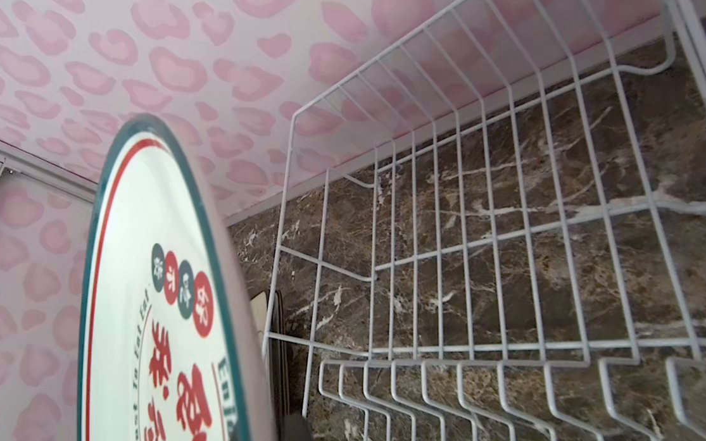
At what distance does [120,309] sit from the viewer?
0.181m

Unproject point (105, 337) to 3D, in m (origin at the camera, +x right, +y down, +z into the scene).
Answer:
(-0.122, 0.054, 0.192)

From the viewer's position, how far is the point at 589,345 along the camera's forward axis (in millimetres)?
322

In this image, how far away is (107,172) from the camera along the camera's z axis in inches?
6.51

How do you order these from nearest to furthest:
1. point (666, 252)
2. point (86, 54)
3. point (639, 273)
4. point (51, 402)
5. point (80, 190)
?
1. point (666, 252)
2. point (639, 273)
3. point (86, 54)
4. point (51, 402)
5. point (80, 190)

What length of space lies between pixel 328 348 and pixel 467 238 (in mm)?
181

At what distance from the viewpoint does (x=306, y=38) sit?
1.428 feet

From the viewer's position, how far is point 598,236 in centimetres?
35.9

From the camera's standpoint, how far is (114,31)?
0.430m

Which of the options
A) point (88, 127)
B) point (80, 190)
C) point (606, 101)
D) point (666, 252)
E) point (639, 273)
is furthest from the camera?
point (80, 190)

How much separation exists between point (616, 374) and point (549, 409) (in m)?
0.048

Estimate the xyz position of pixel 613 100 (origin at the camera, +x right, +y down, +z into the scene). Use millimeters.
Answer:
(201, -91, 385)

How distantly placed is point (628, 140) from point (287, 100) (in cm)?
33.1

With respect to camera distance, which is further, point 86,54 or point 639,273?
point 86,54

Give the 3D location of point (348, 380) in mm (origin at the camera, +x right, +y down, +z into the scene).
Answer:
(-10, 156, 463)

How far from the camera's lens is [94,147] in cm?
62.9

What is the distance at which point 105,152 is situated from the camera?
637mm

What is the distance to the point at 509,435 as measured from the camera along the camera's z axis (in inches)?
13.72

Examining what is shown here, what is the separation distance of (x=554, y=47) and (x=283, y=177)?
0.387 meters

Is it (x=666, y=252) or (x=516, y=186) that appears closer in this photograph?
(x=666, y=252)

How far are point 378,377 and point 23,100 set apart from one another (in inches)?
23.46

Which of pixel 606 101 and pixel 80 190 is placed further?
pixel 80 190

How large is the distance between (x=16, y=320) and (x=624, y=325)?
804 millimetres
